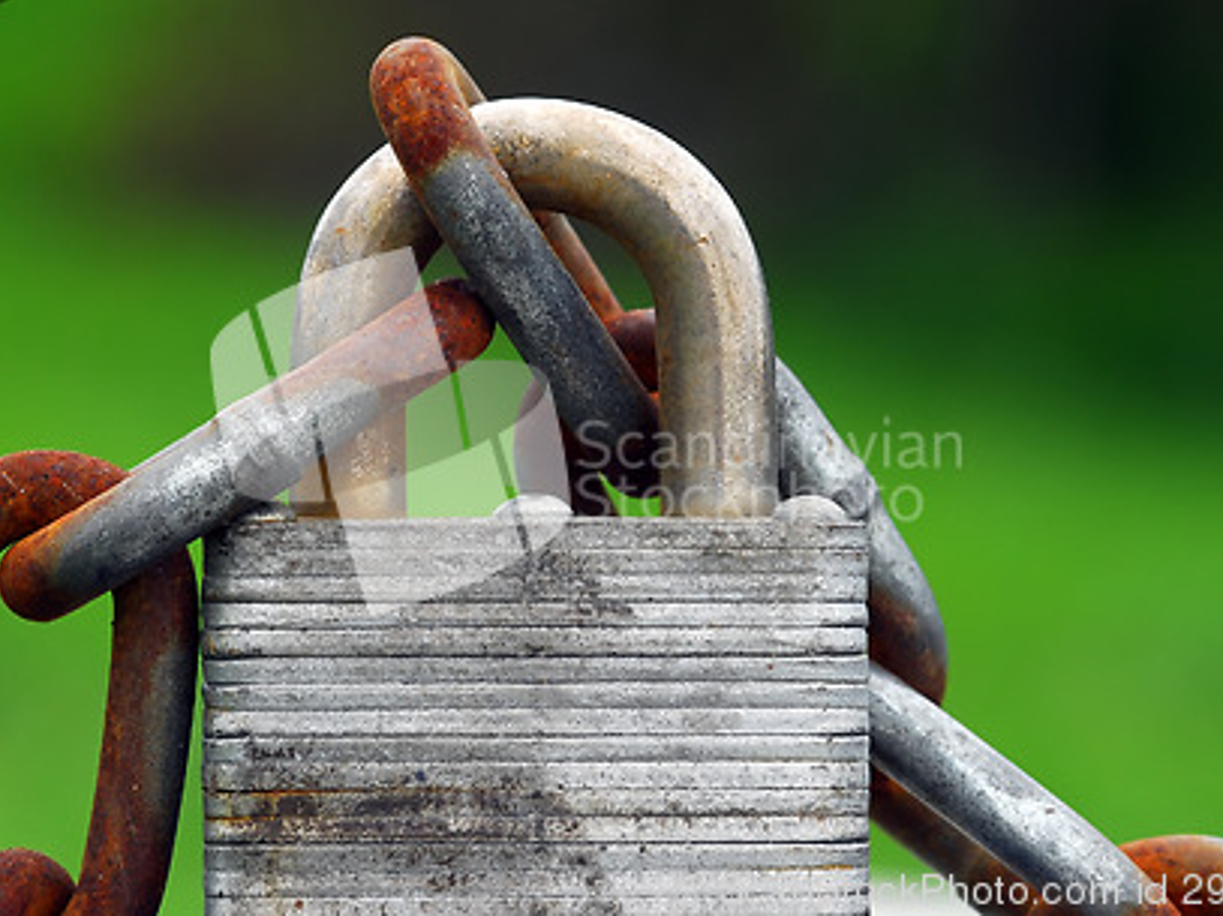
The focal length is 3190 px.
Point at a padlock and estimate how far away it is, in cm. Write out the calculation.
Pixel: (557, 635)
Opposite edges: (419, 911), (743, 232)
Size in the image = √((743 − 419)² + (911 − 232)²) = 752 px
Actual size ≈ 4.6 cm
Distance = focal length × actual size / size in the image = 3190 × 4.6 / 752 = 19.5 cm
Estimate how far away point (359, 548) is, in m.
0.20
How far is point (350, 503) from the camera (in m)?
0.20
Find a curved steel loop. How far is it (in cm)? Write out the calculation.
Pixel: (244, 454)
Opposite edges: (4, 599), (479, 304)
Size in the image = √((479 − 4)² + (599 − 304)²) = 559 px
Actual size ≈ 3.5 cm
Distance = focal length × actual size / size in the image = 3190 × 3.5 / 559 = 20.0 cm
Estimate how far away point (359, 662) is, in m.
0.20
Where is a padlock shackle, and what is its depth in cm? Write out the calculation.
Pixel: (662, 250)
Opposite edges: (380, 154), (770, 394)
Size in the image = √((770 − 380)² + (394 − 154)²) = 458 px
Actual size ≈ 3.0 cm
Distance = focal length × actual size / size in the image = 3190 × 3.0 / 458 = 20.9 cm
